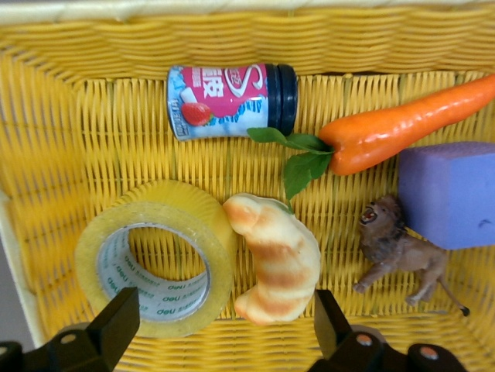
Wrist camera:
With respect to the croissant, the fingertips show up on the left side of the frame.
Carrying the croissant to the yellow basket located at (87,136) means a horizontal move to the left in the frame.
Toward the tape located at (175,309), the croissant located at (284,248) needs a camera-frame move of 0.082 m left, 0.050 m down and 0.013 m forward.
